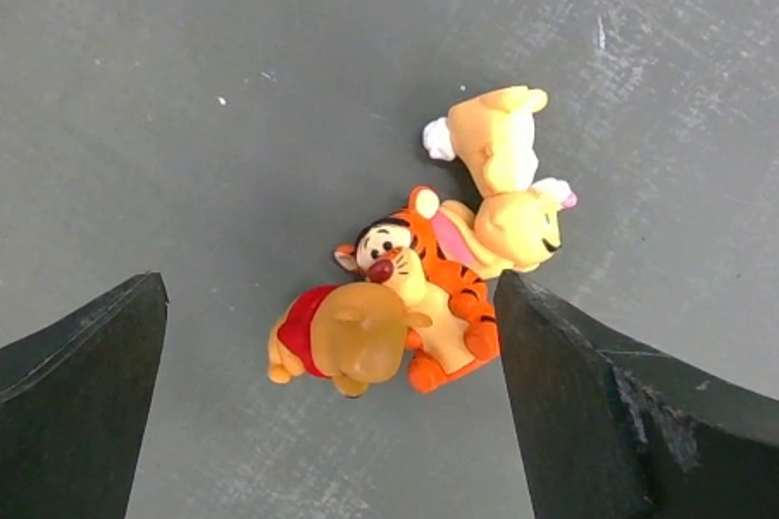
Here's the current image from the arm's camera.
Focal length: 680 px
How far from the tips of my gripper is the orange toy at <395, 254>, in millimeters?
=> approximately 32 mm
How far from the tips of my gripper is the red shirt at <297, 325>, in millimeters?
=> approximately 32 mm
